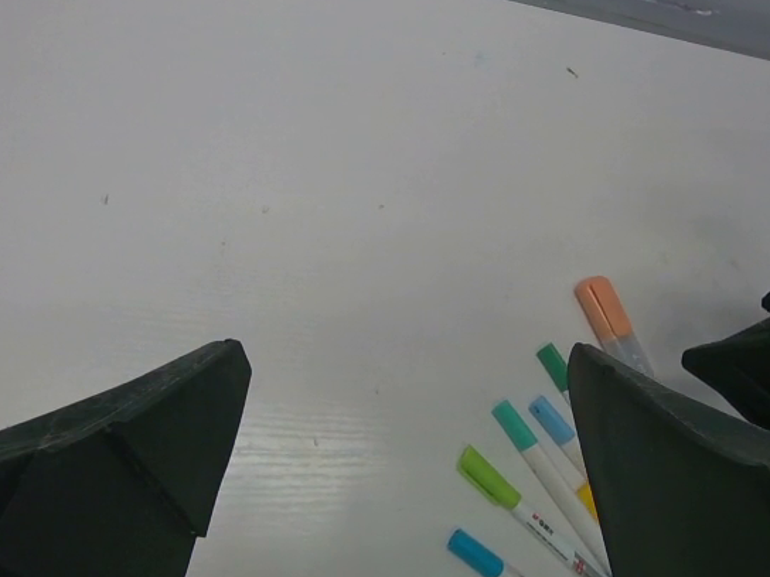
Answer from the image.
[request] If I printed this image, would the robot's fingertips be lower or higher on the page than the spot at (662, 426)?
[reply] Higher
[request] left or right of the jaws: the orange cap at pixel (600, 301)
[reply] Right
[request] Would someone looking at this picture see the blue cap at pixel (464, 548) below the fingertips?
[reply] Yes
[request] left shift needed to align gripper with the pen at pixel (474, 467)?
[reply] No
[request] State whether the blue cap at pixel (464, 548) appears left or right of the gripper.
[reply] Right
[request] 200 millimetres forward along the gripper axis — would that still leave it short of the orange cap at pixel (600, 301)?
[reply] No
